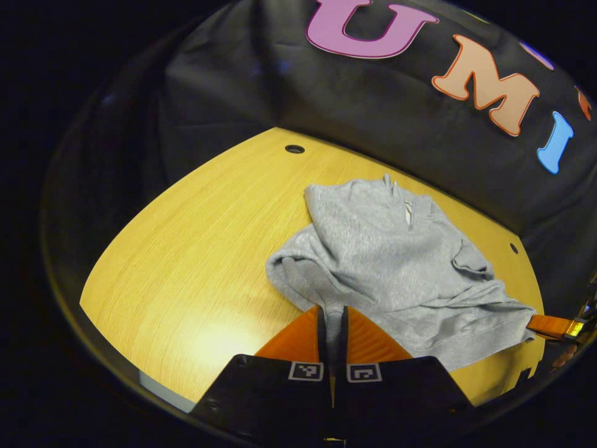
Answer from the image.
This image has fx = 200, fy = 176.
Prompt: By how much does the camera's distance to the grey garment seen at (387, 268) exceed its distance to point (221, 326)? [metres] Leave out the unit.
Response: 0.05

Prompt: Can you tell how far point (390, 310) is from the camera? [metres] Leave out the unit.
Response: 0.21

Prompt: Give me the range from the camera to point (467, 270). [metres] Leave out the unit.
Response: 0.24

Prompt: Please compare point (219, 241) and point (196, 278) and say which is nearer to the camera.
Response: point (196, 278)

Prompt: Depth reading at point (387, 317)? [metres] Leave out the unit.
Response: 0.20

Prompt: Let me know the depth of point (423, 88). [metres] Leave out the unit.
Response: 0.30

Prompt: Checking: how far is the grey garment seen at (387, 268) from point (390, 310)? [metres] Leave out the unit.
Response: 0.07

